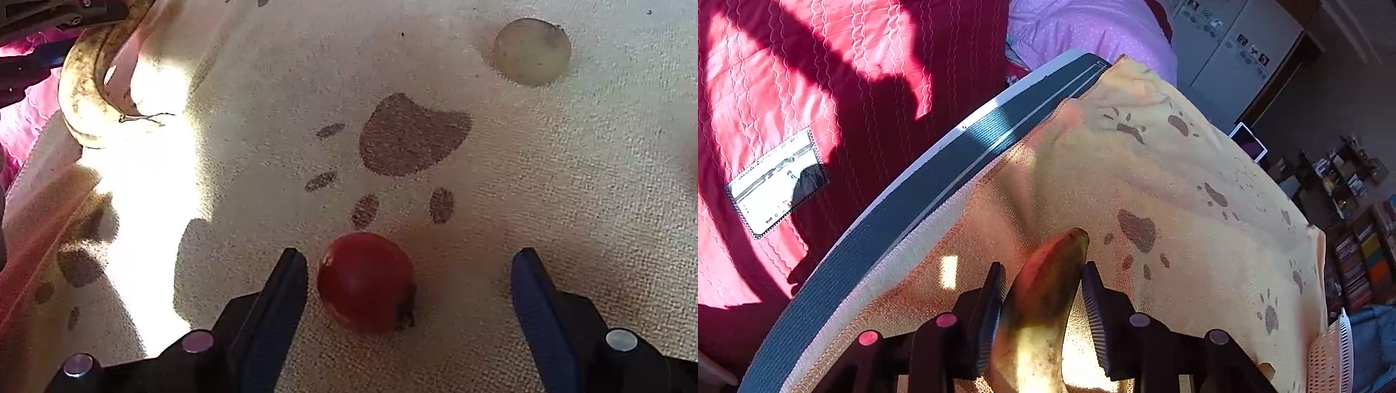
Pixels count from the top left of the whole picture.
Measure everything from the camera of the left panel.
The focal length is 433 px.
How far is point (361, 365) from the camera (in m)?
0.116
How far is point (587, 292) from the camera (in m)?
0.114
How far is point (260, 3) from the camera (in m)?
0.266
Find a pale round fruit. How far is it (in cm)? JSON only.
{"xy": [533, 53], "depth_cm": 15.1}
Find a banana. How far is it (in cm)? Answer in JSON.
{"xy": [83, 89], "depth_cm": 19.7}
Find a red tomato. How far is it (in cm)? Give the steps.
Pixel: (365, 283)
Edges: (316, 277), (417, 289)
Size in the image = √((417 − 316)² + (289 − 277)²) = 102 px
True size ≈ 2.9 cm
Depth = focal length × true size / size in the image = 433 × 2.9 / 102 = 12.3 cm
